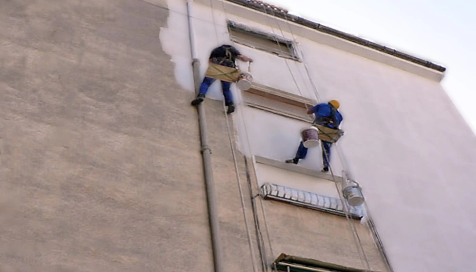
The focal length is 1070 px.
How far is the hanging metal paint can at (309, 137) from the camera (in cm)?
1243.0
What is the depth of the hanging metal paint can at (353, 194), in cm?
1183.6
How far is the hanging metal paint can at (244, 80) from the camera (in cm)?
1284.4
